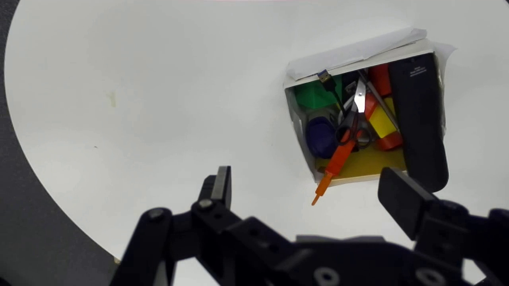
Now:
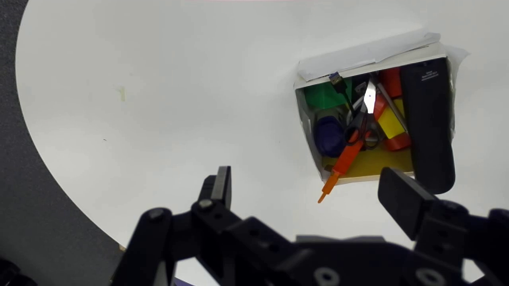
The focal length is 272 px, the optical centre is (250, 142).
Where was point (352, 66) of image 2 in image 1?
[340, 64]
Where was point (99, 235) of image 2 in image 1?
[93, 248]
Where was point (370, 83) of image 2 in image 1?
[359, 82]
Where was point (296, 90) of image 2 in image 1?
[286, 90]
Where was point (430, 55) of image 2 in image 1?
[418, 51]
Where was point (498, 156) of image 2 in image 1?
[491, 155]
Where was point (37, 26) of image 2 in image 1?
[27, 32]
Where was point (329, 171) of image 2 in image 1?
[322, 173]
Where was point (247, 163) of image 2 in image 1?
[240, 167]
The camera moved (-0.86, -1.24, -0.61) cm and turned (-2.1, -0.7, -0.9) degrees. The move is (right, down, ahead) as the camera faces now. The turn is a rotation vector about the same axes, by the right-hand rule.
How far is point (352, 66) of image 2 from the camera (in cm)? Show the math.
In image 1: (340, 64)
Lens distortion: small
With the camera's turn undone = (340, 64) rotated by (2.1, 0.7, 0.9) degrees = (346, 54)
Parallax in y = 54 - 66 = -12 px
Pixels from centre = 54 - 142 = -88 px
Depth = (focal length × move down - pixels from centre × move ahead) / parallax = (272 × (-1.24) - (-88) × (-0.61)) / (-12) = (-337.28 - 53.68) / (-12) = -390.96 / (-12) = 32.6 cm
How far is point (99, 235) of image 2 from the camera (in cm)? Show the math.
In image 1: (93, 248)
Lens distortion: small
With the camera's turn undone = (93, 248) rotated by (2.1, 0.7, 0.9) degrees = (98, 234)
Parallax in x = 98 - 99 = -1 px, too small to triangulate
Estimated depth ≈ 225.9 cm
